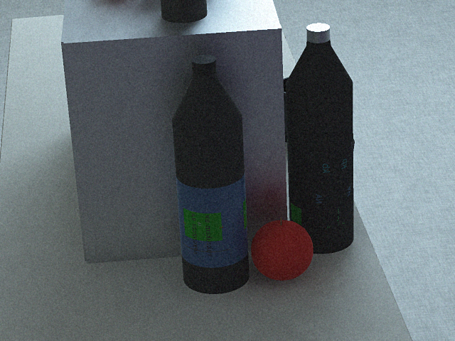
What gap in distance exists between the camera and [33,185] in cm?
206.5

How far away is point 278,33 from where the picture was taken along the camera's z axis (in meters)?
1.719

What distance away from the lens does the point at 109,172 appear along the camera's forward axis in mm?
1789

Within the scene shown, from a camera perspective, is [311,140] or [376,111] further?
[376,111]

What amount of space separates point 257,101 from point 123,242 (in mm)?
271

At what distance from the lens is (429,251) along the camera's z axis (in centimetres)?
356.7

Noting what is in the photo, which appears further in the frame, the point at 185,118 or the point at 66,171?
the point at 66,171

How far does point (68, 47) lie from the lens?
1.707 metres

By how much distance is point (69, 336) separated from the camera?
169.1cm

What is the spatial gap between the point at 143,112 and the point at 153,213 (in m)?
0.149

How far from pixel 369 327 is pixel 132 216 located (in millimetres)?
361

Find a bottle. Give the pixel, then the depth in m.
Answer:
(210, 183), 1.691 m

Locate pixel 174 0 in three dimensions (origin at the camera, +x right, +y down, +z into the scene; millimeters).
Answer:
(-68, -218, 1738)

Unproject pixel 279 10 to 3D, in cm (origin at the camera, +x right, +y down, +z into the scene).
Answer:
(19.9, -62.0, 525.1)

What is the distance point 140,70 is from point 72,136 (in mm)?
129

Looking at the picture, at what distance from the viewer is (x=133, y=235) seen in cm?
183.4

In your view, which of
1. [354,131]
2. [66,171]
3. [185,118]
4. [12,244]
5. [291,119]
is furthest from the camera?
[354,131]

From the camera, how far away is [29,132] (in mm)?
2238
